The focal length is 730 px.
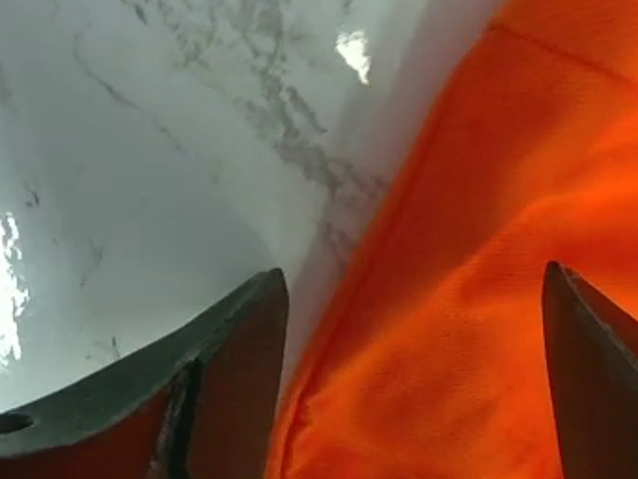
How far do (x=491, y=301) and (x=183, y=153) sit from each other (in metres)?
0.07

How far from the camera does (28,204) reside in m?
0.14

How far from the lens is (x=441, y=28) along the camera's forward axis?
0.14 meters

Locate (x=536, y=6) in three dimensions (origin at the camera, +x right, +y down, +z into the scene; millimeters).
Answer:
(44, -47, 141)

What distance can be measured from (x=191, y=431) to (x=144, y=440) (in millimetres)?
15

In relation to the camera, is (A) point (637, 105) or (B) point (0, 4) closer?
(B) point (0, 4)

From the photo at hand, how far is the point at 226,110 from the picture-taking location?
0.14 metres

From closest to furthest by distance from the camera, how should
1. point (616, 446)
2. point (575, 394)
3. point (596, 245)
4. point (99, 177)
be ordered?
point (616, 446) → point (575, 394) → point (99, 177) → point (596, 245)

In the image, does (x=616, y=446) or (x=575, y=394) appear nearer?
(x=616, y=446)

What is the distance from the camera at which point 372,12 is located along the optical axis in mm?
136

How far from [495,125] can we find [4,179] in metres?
0.09

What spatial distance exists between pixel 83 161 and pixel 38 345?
39 millimetres

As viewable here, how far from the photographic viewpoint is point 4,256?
5.48 inches

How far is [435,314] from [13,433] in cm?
10.4

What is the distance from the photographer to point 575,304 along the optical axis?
0.12m

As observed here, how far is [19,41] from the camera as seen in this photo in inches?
4.86

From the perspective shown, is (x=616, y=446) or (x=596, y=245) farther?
(x=596, y=245)

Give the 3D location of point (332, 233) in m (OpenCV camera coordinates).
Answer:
(0.003, -0.001, 0.155)

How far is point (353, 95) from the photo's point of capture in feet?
0.47

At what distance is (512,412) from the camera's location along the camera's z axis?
0.576 ft

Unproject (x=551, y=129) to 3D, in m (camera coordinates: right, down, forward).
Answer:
(0.048, -0.023, 0.147)

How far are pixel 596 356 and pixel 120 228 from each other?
0.09 m

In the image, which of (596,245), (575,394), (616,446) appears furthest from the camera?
(596,245)
